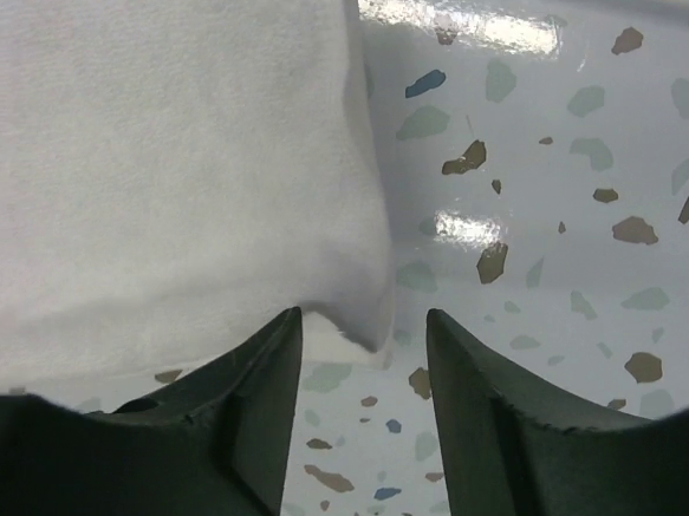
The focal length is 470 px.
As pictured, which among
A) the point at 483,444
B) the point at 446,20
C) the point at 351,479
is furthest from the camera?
the point at 351,479

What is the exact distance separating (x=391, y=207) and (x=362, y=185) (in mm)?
20

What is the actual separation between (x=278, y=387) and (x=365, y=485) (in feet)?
0.582

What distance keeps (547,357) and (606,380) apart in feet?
0.113

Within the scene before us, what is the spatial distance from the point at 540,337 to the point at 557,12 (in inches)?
5.39

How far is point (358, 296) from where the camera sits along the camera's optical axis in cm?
19.8

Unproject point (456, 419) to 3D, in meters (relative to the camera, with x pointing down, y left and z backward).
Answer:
(0.036, -0.025, -0.102)

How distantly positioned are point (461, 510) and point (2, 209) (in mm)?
208

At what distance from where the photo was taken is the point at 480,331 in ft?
0.707

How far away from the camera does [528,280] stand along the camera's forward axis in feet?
0.669

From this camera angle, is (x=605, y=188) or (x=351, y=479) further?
(x=351, y=479)

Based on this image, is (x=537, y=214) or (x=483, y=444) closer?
(x=483, y=444)

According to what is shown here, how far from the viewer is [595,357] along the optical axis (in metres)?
0.217

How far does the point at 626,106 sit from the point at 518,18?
55 millimetres

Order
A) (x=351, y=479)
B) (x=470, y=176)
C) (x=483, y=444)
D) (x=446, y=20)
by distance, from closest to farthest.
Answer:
(x=483, y=444) < (x=446, y=20) < (x=470, y=176) < (x=351, y=479)

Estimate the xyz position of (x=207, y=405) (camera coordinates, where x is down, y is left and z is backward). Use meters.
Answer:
(0.023, 0.021, -0.073)

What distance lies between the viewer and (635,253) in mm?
195

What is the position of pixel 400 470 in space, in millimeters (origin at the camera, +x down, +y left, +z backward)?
(117, -31, -252)

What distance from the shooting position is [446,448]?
0.383 ft

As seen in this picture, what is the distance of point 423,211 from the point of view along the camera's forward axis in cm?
19.5

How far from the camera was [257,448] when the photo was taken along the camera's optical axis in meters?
0.091

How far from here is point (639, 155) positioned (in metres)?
0.180
